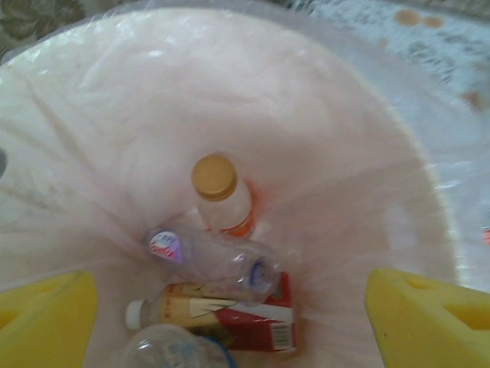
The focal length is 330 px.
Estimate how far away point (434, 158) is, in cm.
13.2
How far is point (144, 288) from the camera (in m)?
0.384
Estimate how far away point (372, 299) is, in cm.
9.0
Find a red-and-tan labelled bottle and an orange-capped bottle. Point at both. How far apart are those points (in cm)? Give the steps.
Red-and-tan labelled bottle: at (230, 321), depth ≈ 30.5 cm
Orange-capped bottle: at (221, 193), depth ≈ 29.2 cm
Offset in the image plane ≈ 12.0 cm
Depth offset = 30.5 - 29.2 = 1.3 cm
Total distance = √(offset in the image plane² + depth offset²) = √(12.0² + 1.3²) = 12.1 cm
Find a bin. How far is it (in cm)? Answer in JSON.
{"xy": [50, 129], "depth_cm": 23.0}
